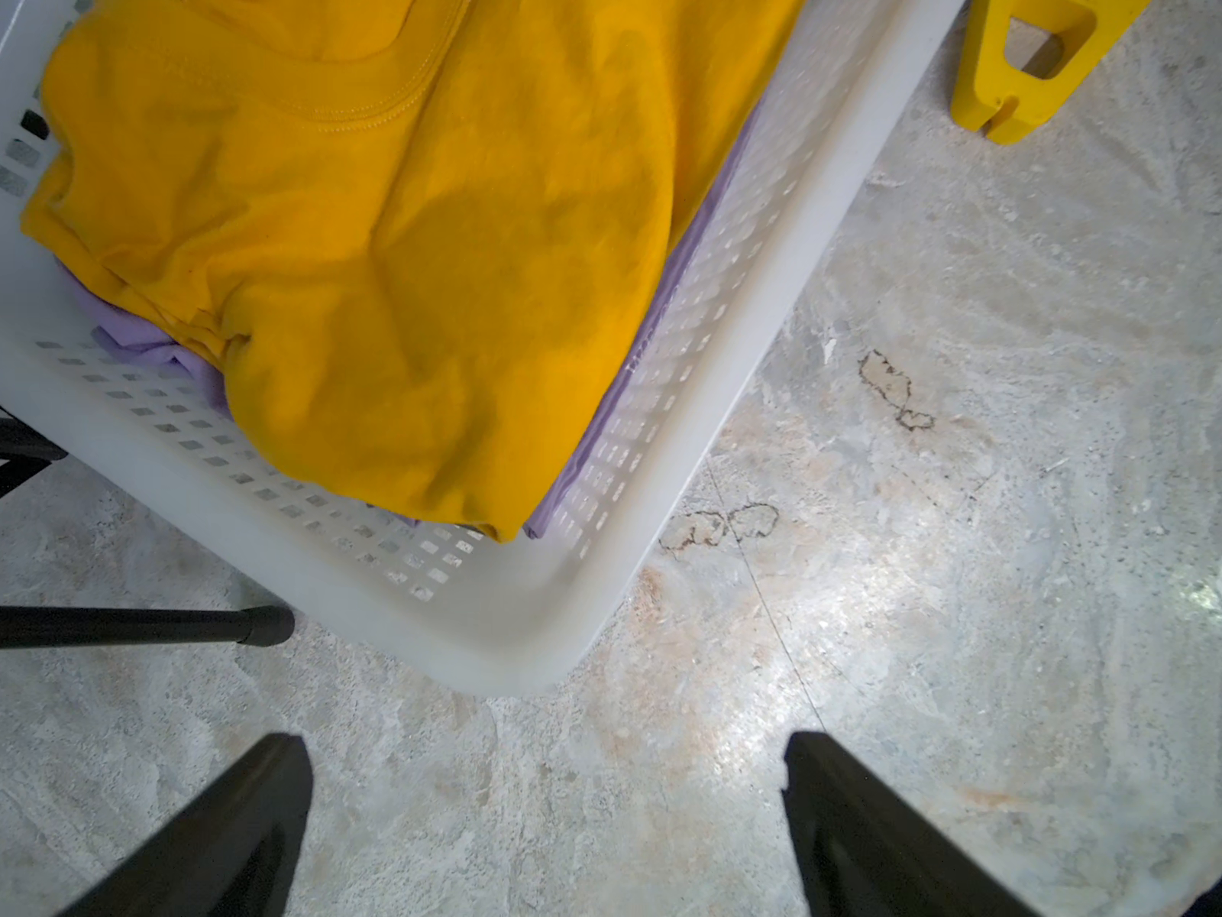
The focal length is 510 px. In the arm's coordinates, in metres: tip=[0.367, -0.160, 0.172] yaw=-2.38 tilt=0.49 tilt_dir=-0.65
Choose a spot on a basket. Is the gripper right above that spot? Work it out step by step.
Basket: at (535, 635)
Spot straight below the gripper: (564, 647)
Error right in the picture: about -0.009 m
Error up in the picture: about 0.003 m
Picture right, in the arm's axes = (cos(yaw), sin(yaw)) = (cos(-2.38), sin(-2.38)) = (-0.724, -0.690)
Picture up, in the arm's axes = (-sin(yaw), cos(yaw)) = (0.690, -0.724)
Move = error right * picture right + error up * picture up = -0.009 * (-0.724, -0.690) + 0.003 * (0.690, -0.724) = (0.009, 0.004) m
Target = tip + move = (0.367, -0.160) + (0.009, 0.004) = (0.376, -0.156) m
Length of the move = sqrt(0.009^2 + 0.004^2) = 0.010 m
Lined up (within 0.02 m)? 0.010 < 0.02, so yes
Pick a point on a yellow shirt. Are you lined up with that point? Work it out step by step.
Yellow shirt: at (414, 277)
Spot straight below the gripper: (564, 647)
Error right in the picture: about -0.054 m
Error up in the picture: about 0.114 m
Picture right, in the arm's axes = (cos(yaw), sin(yaw)) = (cos(-2.38), sin(-2.38)) = (-0.724, -0.690)
Picture up, in the arm's axes = (-sin(yaw), cos(yaw)) = (0.690, -0.724)
Move = error right * picture right + error up * picture up = -0.054 * (-0.724, -0.690) + 0.114 * (0.690, -0.724) = (0.118, -0.045) m
Target = tip + move = (0.367, -0.160) + (0.118, -0.045) = (0.485, -0.205) m
Length of the move = sqrt(0.118^2 + (-0.045)^2) = 0.126 m
Lined up (within 0.02 m)? 0.126 >= 0.02, so no
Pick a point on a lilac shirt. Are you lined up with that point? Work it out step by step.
Lilac shirt: at (153, 350)
Spot straight below the gripper: (564, 647)
Error right in the picture: about -0.154 m
Error up in the picture: about 0.092 m
Picture right, in the arm's axes = (cos(yaw), sin(yaw)) = (cos(-2.38), sin(-2.38)) = (-0.724, -0.690)
Picture up, in the arm's axes = (-sin(yaw), cos(yaw)) = (0.690, -0.724)
Move = error right * picture right + error up * picture up = -0.154 * (-0.724, -0.690) + 0.092 * (0.690, -0.724) = (0.175, 0.040) m
Target = tip + move = (0.367, -0.160) + (0.175, 0.040) = (0.542, -0.120) m
Length of the move = sqrt(0.175^2 + 0.040^2) = 0.180 m
Lined up (within 0.02 m)? 0.180 >= 0.02, so no
